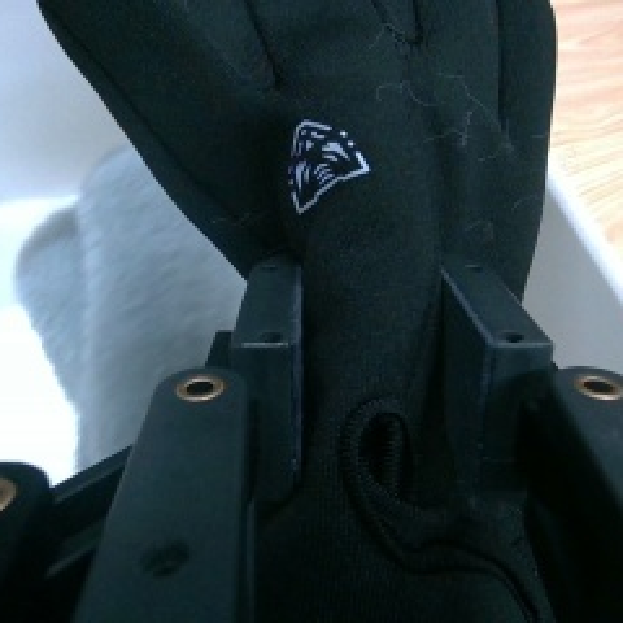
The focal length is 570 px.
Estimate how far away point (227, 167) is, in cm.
11.5
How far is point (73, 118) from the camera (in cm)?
26.3
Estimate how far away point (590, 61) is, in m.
0.432
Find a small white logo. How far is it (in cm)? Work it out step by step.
Pixel: (325, 162)
Edge pixels: (288, 176), (350, 137)
Size in the image = √((350 − 288)² + (176 − 137)²) = 73 px
Real size ≈ 1.3 cm
Depth = focal length × real size ÷ size in the image = 570 × 1.3 ÷ 73 = 10.2 cm
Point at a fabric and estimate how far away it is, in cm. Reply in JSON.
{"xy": [369, 323], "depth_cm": 9.4}
